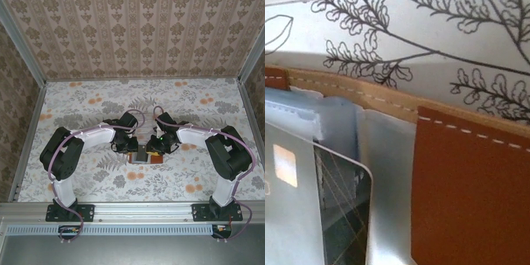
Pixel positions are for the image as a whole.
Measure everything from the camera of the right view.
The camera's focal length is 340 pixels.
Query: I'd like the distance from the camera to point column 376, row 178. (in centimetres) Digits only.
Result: 8.7
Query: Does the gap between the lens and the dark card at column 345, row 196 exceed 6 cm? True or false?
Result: true
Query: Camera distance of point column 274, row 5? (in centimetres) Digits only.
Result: 9.0
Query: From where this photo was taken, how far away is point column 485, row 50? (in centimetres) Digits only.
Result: 6.9
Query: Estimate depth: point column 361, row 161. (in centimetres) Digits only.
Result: 8.8
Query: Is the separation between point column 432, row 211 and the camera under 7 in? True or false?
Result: true
